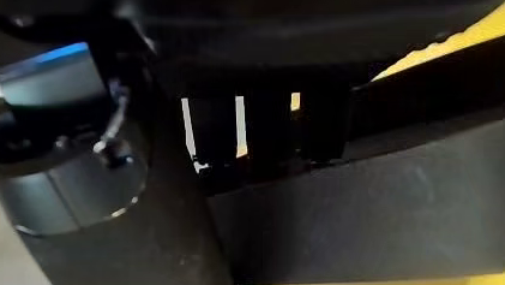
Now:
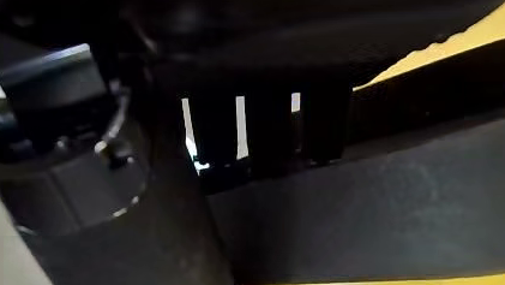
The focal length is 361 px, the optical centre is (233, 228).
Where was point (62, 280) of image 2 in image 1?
on the gripper
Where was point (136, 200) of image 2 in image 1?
on the gripper
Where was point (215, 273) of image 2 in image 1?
on the gripper
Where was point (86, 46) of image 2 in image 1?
on the gripper
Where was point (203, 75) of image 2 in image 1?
on the gripper
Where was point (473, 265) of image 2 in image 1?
on the gripper
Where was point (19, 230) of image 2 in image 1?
on the gripper
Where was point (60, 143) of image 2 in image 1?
on the gripper
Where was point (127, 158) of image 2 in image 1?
on the gripper
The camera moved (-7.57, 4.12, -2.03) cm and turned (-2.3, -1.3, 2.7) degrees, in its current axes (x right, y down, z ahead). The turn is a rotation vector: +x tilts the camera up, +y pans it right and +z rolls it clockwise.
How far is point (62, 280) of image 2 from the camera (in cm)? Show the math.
Match in image 1: it moves with the camera, so can't triangulate
Depth by eye ~ 6.5 cm
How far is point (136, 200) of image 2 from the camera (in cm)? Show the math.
Match in image 1: it moves with the camera, so can't triangulate
Depth by eye ~ 5.9 cm
